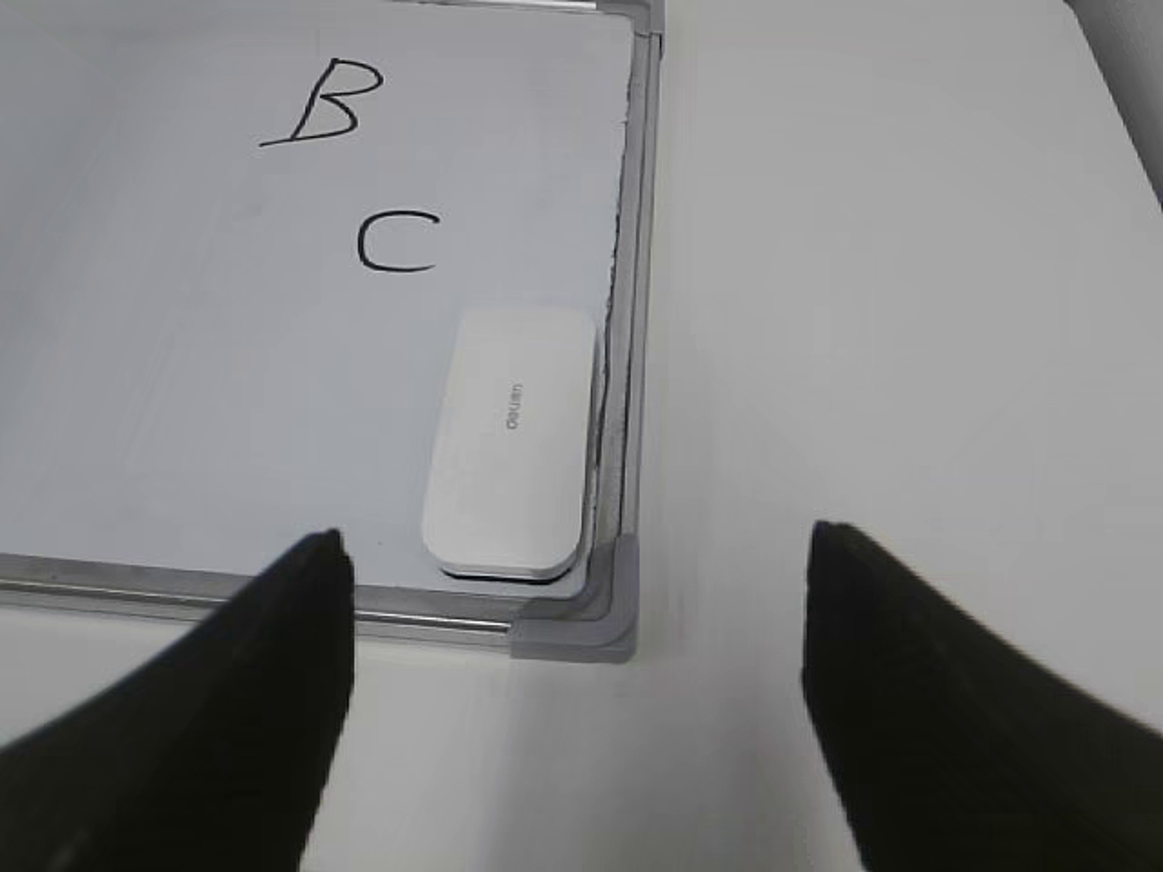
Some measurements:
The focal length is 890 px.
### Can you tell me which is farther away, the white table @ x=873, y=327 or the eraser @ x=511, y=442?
the white table

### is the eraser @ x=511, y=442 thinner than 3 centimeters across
nope

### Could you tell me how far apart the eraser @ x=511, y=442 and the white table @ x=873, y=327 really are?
19.4 centimeters

